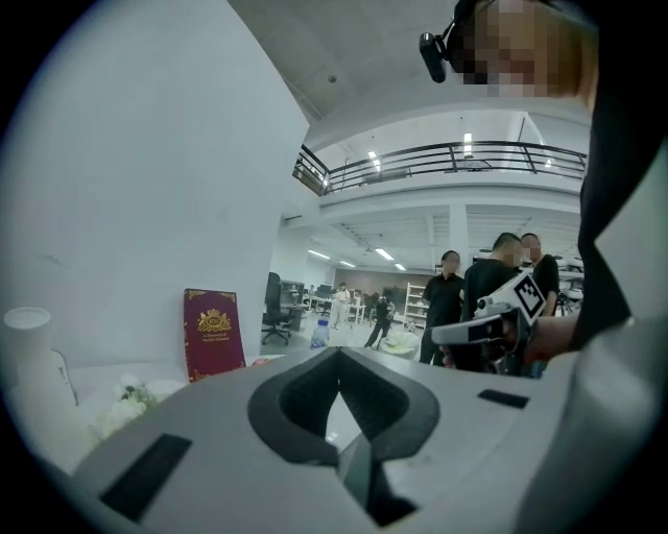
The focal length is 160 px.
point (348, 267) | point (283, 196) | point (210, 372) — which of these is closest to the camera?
point (210, 372)

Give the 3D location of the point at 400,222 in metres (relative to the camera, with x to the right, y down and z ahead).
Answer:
(1.347, -0.974, 3.127)

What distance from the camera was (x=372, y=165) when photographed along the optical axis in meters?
2.895

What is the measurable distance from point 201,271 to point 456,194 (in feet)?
8.794

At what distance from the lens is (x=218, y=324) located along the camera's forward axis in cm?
41.9

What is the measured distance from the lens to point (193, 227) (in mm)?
412

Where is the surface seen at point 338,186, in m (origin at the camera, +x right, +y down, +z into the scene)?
(0.051, -1.887, 3.353)

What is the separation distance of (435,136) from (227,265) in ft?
14.856

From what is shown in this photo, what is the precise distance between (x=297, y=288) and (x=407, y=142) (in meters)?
4.625

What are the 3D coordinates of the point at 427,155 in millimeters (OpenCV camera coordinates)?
(1593, -1983, 2190)

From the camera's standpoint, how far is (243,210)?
55.9cm

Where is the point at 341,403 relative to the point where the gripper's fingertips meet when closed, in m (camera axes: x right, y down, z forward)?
(0.008, 0.349, 0.276)

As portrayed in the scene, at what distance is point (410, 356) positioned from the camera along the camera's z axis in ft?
9.402

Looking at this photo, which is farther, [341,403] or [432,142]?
[432,142]

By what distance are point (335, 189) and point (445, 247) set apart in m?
3.132

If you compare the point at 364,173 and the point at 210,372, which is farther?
the point at 364,173

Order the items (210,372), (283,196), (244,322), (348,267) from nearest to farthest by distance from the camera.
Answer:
(210,372)
(244,322)
(283,196)
(348,267)

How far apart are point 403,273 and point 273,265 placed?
13.026ft

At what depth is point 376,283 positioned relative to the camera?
4.893 m

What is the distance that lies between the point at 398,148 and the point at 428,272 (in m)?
3.687

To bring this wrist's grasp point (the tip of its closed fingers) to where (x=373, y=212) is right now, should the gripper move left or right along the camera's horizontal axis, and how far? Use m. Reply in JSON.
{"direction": "right", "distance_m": 0.611}

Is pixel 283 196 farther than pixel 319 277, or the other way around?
pixel 319 277

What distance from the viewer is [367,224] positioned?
3.580m

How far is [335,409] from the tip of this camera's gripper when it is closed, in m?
0.421

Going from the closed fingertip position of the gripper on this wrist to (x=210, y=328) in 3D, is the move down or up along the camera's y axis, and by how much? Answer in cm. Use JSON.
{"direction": "down", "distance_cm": 13.0}

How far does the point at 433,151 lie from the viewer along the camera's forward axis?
7.273ft

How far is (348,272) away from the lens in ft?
16.056
